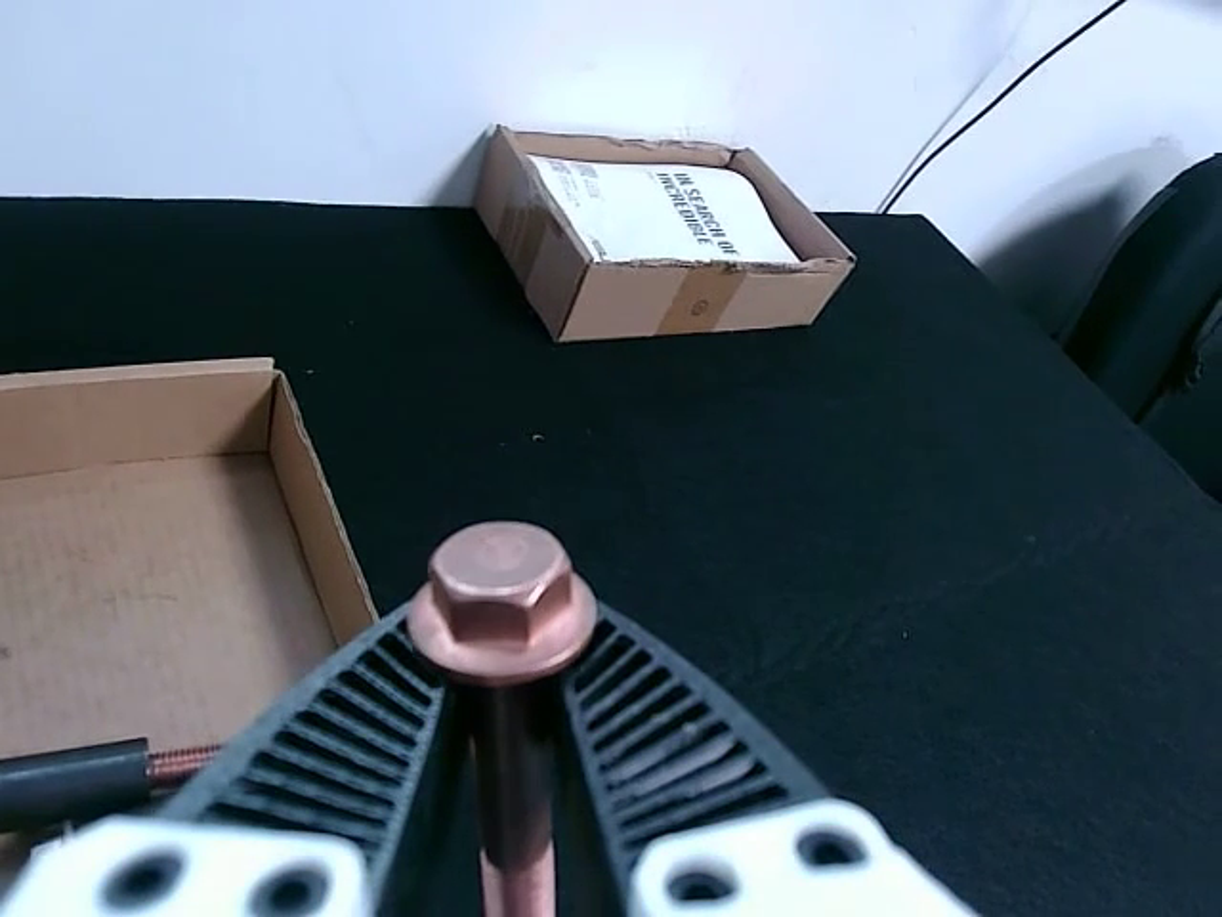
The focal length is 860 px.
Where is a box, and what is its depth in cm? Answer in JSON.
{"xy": [583, 297], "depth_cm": 52.0}
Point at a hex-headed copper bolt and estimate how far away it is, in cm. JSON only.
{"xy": [503, 612], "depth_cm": 10.3}
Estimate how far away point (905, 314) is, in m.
0.699
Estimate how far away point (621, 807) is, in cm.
8.7
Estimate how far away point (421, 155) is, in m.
0.573
